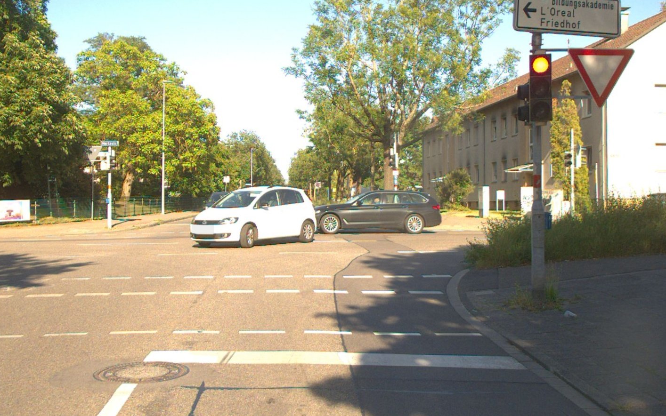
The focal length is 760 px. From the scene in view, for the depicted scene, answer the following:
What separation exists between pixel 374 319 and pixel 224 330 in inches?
70.8

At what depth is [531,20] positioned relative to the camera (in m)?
9.70

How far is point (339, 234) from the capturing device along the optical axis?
26114 mm

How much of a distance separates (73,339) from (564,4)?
23.1 feet

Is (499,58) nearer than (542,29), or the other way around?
(542,29)

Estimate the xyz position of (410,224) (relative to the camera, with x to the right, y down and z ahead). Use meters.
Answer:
(2.70, 0.56, 26.63)

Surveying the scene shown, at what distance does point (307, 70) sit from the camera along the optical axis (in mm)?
38501

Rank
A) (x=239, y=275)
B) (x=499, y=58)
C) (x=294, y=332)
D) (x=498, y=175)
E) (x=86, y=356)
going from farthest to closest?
(x=498, y=175) → (x=499, y=58) → (x=239, y=275) → (x=294, y=332) → (x=86, y=356)

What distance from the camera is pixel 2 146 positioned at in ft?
93.6

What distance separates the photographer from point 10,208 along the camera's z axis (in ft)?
102

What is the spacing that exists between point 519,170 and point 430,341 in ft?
137

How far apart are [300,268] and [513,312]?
5831mm

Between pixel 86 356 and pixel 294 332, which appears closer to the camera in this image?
pixel 86 356

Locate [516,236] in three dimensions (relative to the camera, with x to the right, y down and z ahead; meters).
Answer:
(3.57, 0.52, 14.90)

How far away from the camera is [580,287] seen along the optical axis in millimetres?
10674

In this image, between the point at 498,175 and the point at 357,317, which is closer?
the point at 357,317

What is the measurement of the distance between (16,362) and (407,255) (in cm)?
1151

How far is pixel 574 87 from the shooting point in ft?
133

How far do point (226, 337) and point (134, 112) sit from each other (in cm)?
4474

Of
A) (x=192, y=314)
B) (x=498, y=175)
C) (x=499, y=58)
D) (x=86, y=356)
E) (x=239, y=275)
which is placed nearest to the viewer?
(x=86, y=356)

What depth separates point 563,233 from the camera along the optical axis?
1446 centimetres

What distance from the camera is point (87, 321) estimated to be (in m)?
8.84

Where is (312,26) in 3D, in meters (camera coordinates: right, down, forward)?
(-1.02, -8.85, 38.64)
